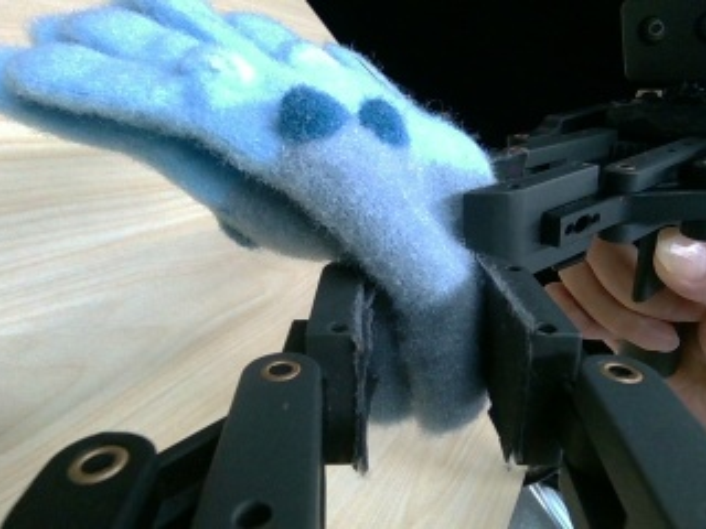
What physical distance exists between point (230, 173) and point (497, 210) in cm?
5.2

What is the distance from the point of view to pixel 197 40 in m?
0.09

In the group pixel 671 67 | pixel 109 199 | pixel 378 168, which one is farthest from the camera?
pixel 109 199

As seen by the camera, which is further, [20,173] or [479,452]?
[479,452]

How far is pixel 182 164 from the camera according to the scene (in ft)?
0.30

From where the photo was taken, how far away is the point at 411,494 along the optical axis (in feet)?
0.94

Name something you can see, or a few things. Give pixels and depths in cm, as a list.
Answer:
- wooden table (54, 289): 22.2 cm

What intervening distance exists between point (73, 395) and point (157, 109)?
6.66 inches

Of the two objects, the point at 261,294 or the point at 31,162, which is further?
the point at 261,294

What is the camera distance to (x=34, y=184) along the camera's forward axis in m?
0.24

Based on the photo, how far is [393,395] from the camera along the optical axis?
96 mm

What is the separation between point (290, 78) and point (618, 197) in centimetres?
8.2

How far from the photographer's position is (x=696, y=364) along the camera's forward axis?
193 mm

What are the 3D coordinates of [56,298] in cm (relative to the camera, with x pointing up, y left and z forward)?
(-1.5, 13.2, 22.0)

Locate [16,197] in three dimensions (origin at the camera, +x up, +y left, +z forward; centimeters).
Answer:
(3.2, 15.8, 23.3)

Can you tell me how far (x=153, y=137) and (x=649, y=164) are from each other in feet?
0.39

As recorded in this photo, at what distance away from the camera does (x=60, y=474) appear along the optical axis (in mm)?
55

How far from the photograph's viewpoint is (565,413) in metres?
0.07
